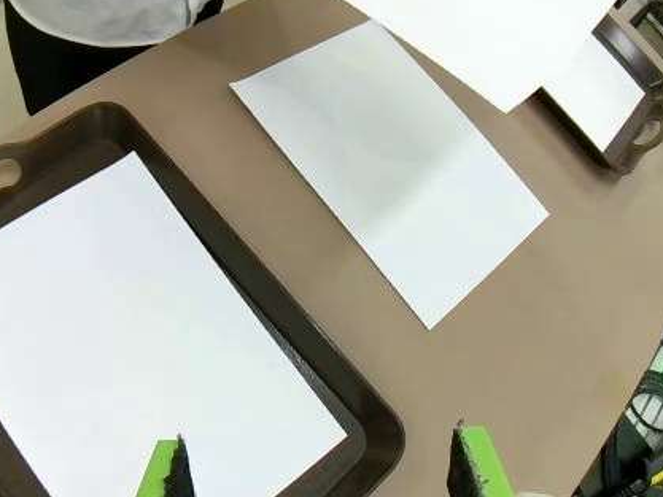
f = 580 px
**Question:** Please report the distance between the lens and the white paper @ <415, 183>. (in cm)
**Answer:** About 54.6 centimetres

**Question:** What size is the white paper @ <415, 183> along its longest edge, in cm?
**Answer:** About 29.1 centimetres

